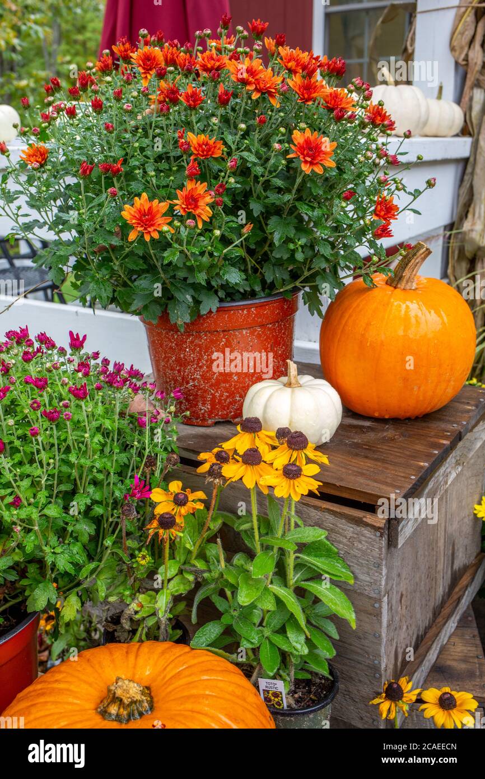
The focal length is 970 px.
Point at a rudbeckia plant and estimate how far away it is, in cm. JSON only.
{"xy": [273, 562], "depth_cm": 117.9}
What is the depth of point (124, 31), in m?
1.867
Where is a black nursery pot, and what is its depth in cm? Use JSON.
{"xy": [308, 713], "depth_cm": 122.9}
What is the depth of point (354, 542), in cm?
126.6
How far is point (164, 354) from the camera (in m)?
1.427
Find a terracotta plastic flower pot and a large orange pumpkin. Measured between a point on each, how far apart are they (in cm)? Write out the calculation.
Terracotta plastic flower pot: pixel (223, 355), depth ≈ 140.6 cm
Large orange pumpkin: pixel (398, 342), depth ≈ 138.4 cm
Gap in the image plane ≈ 25.1 cm
Depth gap = 140.6 − 138.4 = 2.2 cm
Total distance = √(gap in the image plane² + depth gap²) = √(25.1² + 2.2²) = 25.2 cm
